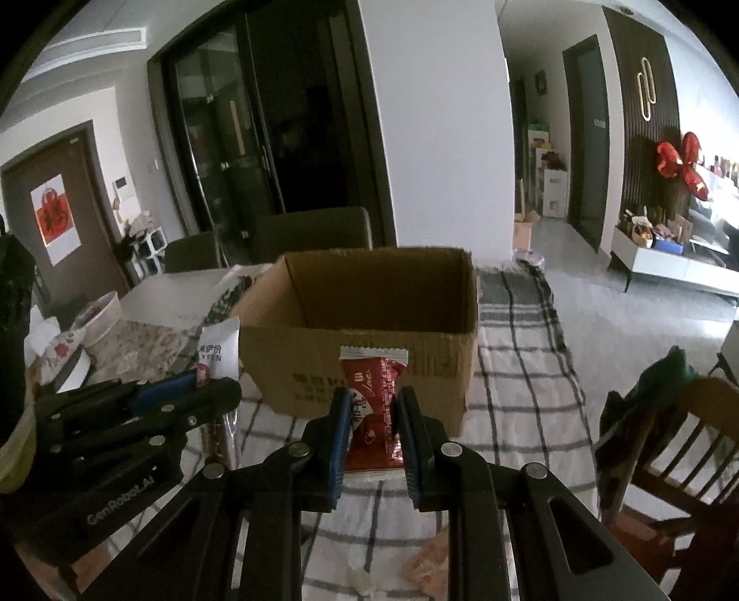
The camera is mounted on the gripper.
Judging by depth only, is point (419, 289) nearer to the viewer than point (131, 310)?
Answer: Yes.
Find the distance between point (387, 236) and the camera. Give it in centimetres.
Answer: Roughly 141.2 cm.
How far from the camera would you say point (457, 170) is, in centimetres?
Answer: Roughly 112.3 cm.
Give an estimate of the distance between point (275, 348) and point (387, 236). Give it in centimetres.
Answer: Roughly 126.0 cm.
